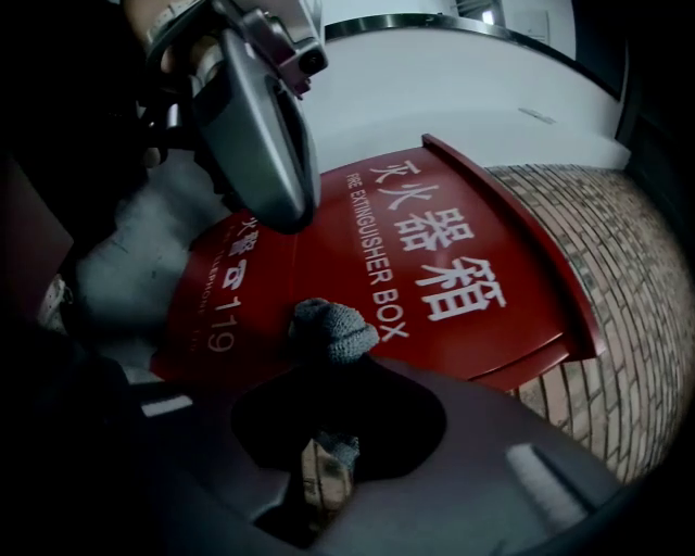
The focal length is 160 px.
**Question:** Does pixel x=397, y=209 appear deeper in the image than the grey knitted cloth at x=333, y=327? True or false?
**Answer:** true

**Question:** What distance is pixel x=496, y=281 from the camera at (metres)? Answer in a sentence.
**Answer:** Along the camera's viewing axis, pixel x=496, y=281 is 0.097 metres out.

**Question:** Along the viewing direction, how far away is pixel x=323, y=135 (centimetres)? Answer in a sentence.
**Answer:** Pixel x=323, y=135 appears at a camera distance of 41.9 centimetres.

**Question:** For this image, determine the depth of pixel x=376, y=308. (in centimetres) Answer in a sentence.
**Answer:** The depth of pixel x=376, y=308 is 11.9 centimetres.

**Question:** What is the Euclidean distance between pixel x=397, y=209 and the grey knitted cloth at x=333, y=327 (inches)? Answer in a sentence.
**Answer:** The direct distance between pixel x=397, y=209 and the grey knitted cloth at x=333, y=327 works out to 5.3 inches.

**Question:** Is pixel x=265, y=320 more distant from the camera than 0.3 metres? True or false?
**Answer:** false

